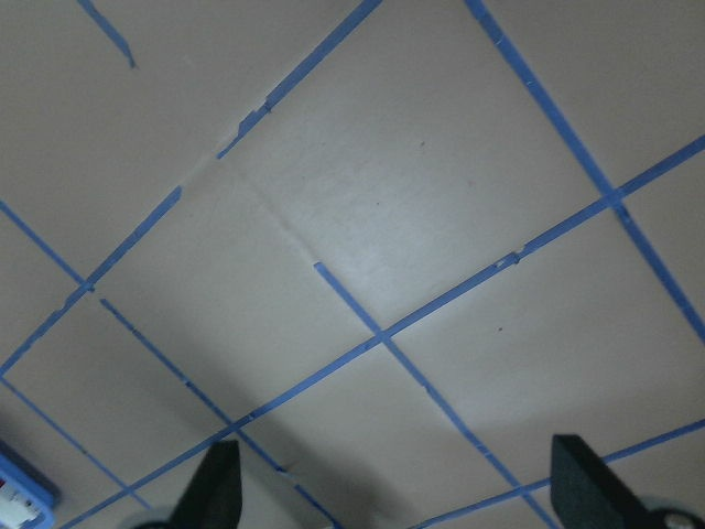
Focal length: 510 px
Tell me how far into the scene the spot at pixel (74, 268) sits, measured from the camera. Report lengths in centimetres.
Roughly 56.6 centimetres from the viewpoint.
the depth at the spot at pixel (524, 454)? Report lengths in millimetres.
Roughly 554 millimetres.
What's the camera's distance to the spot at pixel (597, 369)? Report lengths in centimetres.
Somewhere near 49.0 centimetres.
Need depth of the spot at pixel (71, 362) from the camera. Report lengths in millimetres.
634 millimetres, roughly.
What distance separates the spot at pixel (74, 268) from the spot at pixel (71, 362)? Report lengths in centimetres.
That's roughly 14.2 centimetres.
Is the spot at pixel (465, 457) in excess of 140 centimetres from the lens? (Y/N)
N
